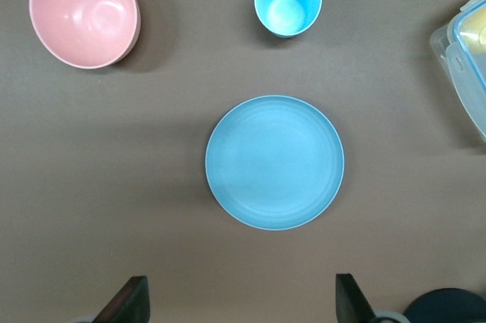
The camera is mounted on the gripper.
<question>how should u move the fingers to reach the blue plate at column 274, row 162 (side, height, depth)
Report lengths in mm. Answer in a sentence.</question>
<answer>Measured from the fingertips in the gripper frame, the blue plate at column 274, row 162 lies 30 millimetres to the right, 25 millimetres up and 317 millimetres forward.</answer>
